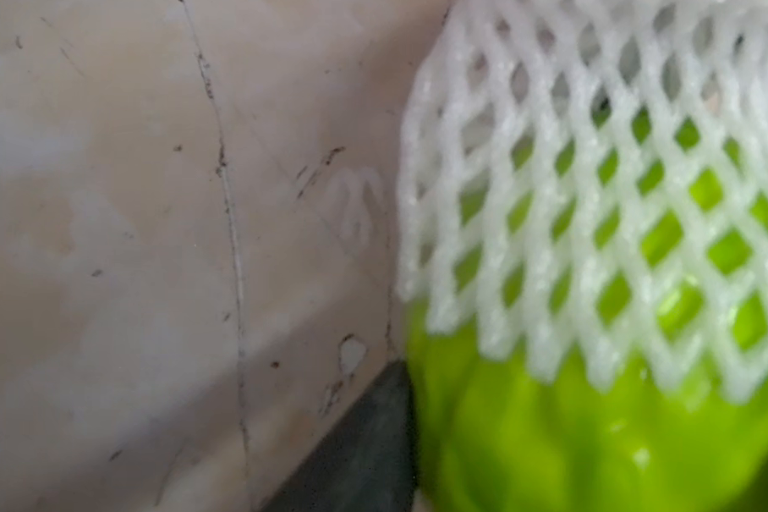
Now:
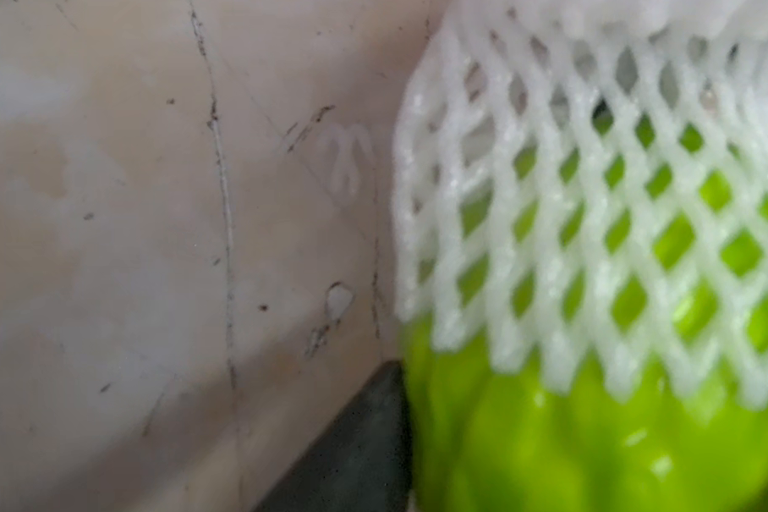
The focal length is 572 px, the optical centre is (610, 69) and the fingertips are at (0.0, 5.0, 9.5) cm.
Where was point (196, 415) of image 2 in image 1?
[209, 482]
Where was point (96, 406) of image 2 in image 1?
[107, 475]
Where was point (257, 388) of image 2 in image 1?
[270, 450]
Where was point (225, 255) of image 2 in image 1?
[235, 309]
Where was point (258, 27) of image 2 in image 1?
[266, 67]
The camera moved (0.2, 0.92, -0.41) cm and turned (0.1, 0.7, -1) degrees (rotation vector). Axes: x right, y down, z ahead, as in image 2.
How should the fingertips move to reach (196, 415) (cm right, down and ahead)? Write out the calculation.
Match in image 1: (209, 482)
Lens distortion: small
With the camera's turn undone = (209, 482) rotated by (-0.1, -0.7, 1) degrees = (191, 480)
Disparity in y = 480 - 415 = 65 px
Pixels from centre = 480 - 69 = 411 px
Depth = (focal length · move down - pixels from centre · move ahead) / disparity = (572 · 0.92 - 411 · (-0.41)) / 65 = (526.24 - (-168.51)) / 65 = 694.75 / 65 = 10.7 cm
Right of the camera ≈ -7.8 cm
Down from the camera ≈ 6.1 cm
From the fingertips = (right, down, depth) - fingertips = (-7.8, 6.1, 10.7) - (0.0, 5.0, 9.5) = (-7.8, 1.1, 1.2) cm
Between the fingers? no
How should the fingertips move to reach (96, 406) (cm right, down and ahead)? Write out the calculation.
Match in image 1: (107, 475)
Lens distortion: small
With the camera's turn undone = (107, 475) rotated by (-0.1, -0.7, 1) degrees = (87, 472)
Disparity in y = 472 - 406 = 66 px
Pixels from centre = 472 - 69 = 403 px
Depth = (focal length · move down - pixels from centre · move ahead) / disparity = (572 · 0.92 - 403 · (-0.41)) / 66 = (526.24 - (-165.23)) / 66 = 691.47 / 66 = 10.5 cm
Right of the camera ≈ -9.5 cm
Down from the camera ≈ 5.8 cm
From the fingertips = (right, down, depth) - fingertips = (-9.5, 5.8, 10.5) - (0.0, 5.0, 9.5) = (-9.5, 0.8, 1.0) cm
Between the fingers? no
